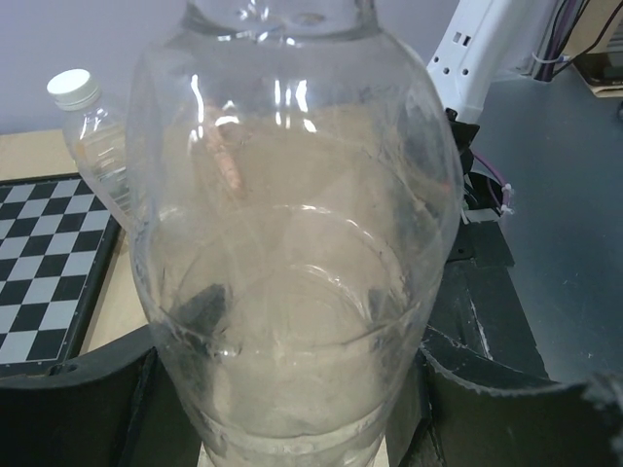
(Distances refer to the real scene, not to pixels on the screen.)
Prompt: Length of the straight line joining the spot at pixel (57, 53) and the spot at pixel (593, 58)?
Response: 35.0 inches

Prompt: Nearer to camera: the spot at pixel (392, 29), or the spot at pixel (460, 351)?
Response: The spot at pixel (460, 351)

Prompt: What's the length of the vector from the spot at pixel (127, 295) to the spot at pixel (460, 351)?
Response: 18.3 inches

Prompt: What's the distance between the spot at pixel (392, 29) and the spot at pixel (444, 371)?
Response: 25.9 inches

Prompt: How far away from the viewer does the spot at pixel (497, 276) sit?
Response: 16.8 inches

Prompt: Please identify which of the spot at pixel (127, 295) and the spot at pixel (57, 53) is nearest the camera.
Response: The spot at pixel (127, 295)

